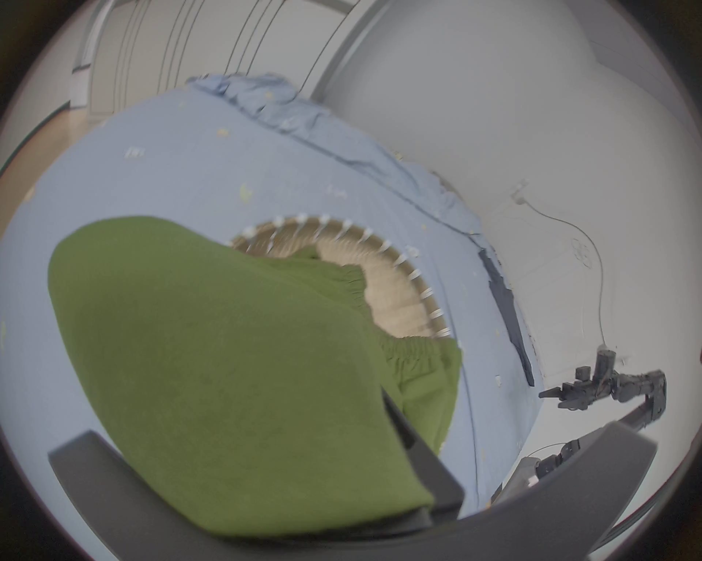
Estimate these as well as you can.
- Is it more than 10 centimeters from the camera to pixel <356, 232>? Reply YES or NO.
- YES.
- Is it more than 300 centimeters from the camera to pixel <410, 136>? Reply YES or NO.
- NO.
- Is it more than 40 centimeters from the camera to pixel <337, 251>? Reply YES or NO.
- NO.
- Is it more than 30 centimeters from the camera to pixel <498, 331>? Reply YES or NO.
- YES.
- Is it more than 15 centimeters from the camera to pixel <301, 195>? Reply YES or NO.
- YES.
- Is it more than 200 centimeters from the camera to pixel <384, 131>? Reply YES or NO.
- NO.
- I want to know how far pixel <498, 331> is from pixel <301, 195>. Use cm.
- 75.1 centimeters.
